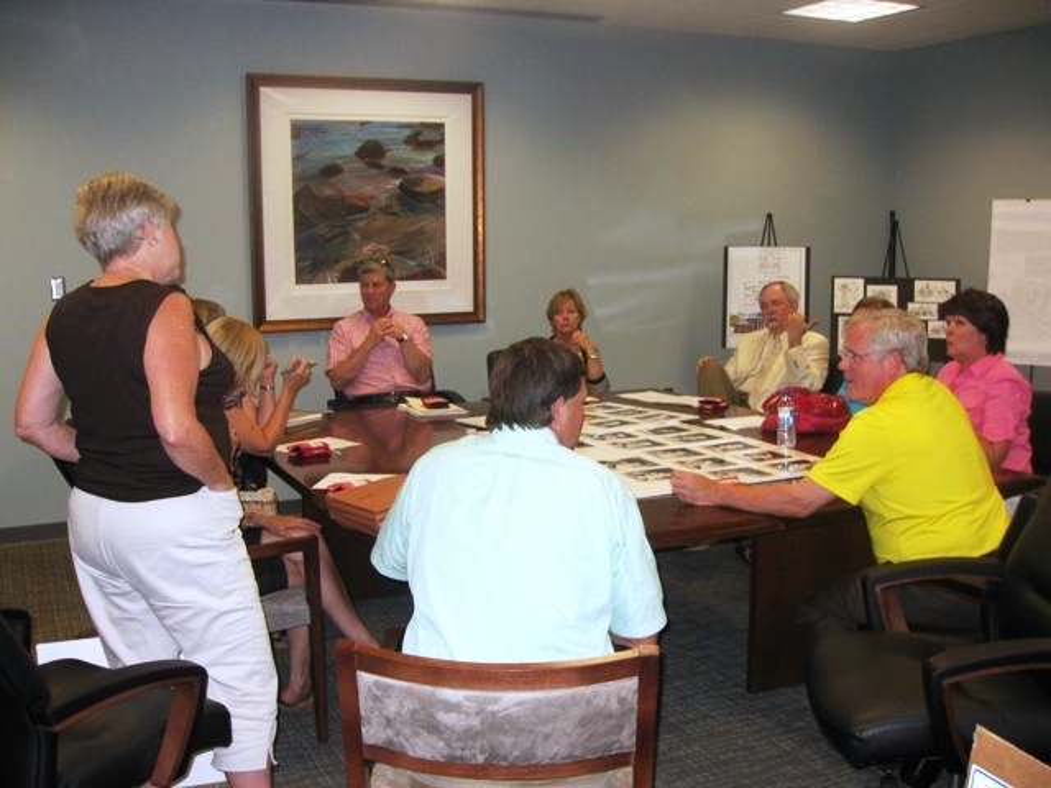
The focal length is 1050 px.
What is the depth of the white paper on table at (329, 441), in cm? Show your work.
Opposite edges: (277, 446), (359, 444)
Actual span ≈ 28.2 cm
Span in the image = √((359 − 277)² + (446 − 444)²) = 82 px
Depth = focal length × actual span / span in the image = 1050 × 28.2 / 82 = 361.1 cm
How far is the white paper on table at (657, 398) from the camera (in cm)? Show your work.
Opposite edges: (616, 394), (698, 401)
Actual span ≈ 35.6 cm
Span in the image = √((698 − 616)² + (401 − 394)²) = 82 px
Depth = focal length × actual span / span in the image = 1050 × 35.6 / 82 = 455.9 cm
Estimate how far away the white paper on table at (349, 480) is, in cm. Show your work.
Opposite edges: (313, 485), (393, 475)
Actual span ≈ 23.3 cm
Span in the image = √((393 − 313)² + (485 − 475)²) = 81 px
Depth = focal length × actual span / span in the image = 1050 × 23.3 / 81 = 302.0 cm
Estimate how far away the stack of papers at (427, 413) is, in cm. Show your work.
Opposite edges: (399, 408), (466, 409)
Actual span ≈ 26.9 cm
Span in the image = √((466 − 399)² + (409 − 408)²) = 67 px
Depth = focal length × actual span / span in the image = 1050 × 26.9 / 67 = 421.6 cm
